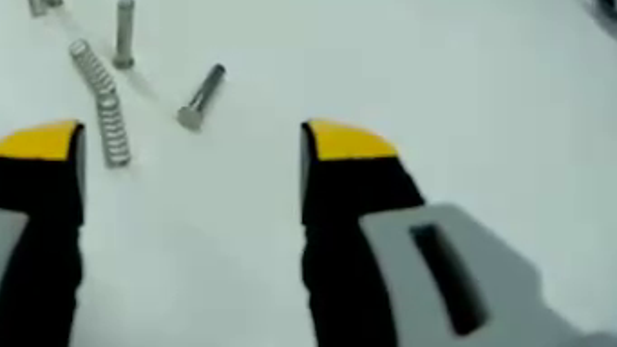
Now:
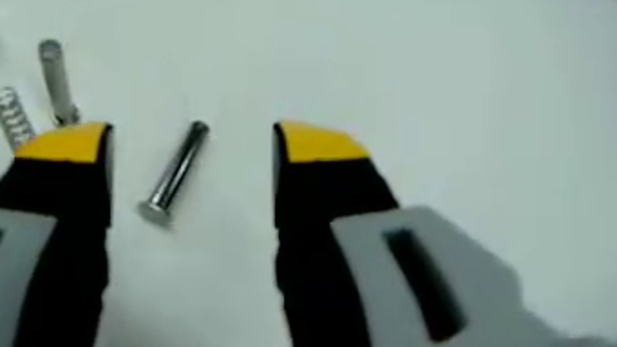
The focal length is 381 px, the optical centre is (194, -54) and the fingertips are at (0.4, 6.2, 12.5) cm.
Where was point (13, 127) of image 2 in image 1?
[85, 69]
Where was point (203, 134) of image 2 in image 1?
[221, 74]
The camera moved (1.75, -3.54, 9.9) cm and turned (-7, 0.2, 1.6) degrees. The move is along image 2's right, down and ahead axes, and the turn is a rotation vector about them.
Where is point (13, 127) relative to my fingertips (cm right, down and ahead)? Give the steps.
Match in image 1: (85, 69)
Lens distortion: too large to triangulate
Depth ≈ 17.1 cm
Right of the camera ≈ -9.7 cm
Down from the camera ≈ 9.7 cm
From the fingertips = (right, down, depth) − fingertips = (-9.7, 9.7, 17.1) − (0.4, 6.2, 12.5) = (-10.1, 3.5, 4.6) cm
Is that point where the fingertips would close? no
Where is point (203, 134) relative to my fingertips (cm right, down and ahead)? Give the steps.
Match in image 1: (221, 74)
Lens distortion: too large to triangulate
Depth ≈ 17.8 cm
Right of the camera ≈ 0.5 cm
Down from the camera ≈ 9.7 cm
From the fingertips = (right, down, depth) − fingertips = (0.5, 9.7, 17.8) − (0.4, 6.2, 12.5) = (0.1, 3.5, 5.3) cm
Is that point where the fingertips would close? no
